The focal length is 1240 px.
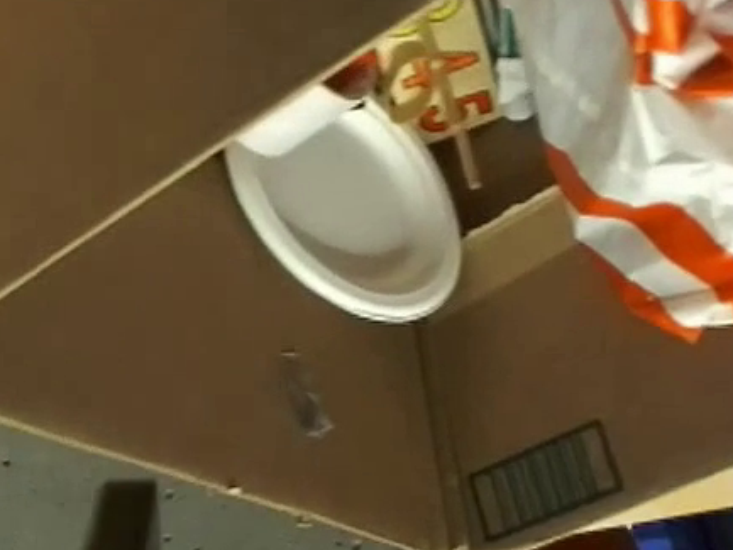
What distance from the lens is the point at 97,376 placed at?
442 millimetres

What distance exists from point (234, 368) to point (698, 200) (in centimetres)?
20.0

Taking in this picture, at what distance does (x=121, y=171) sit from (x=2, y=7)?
0.099 meters

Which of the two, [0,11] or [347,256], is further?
[347,256]

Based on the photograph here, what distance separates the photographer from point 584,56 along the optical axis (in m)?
0.528

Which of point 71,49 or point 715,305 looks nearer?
point 71,49

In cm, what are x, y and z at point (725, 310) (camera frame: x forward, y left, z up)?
(53.4, -14.9, -1.6)

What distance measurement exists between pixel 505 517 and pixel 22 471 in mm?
245

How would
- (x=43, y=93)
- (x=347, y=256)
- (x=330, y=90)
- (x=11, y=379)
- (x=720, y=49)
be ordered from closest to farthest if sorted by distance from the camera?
(x=43, y=93) < (x=11, y=379) < (x=720, y=49) < (x=330, y=90) < (x=347, y=256)

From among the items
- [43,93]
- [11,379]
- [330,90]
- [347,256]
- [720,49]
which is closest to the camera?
[43,93]

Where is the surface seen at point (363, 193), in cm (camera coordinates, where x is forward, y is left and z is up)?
(64.4, 0.3, 4.1)

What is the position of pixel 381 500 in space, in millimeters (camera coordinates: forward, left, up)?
(577, -7, -106)

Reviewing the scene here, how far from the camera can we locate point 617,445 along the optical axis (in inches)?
23.79

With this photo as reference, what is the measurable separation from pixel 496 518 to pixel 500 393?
0.216 ft

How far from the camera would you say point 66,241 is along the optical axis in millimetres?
328

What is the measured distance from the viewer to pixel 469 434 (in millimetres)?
650

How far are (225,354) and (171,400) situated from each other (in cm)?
4.9

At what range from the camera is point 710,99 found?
1.627 feet

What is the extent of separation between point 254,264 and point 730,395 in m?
0.226

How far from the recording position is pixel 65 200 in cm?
33.4

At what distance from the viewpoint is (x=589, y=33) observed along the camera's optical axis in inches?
20.42

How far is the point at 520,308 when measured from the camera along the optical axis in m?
0.660
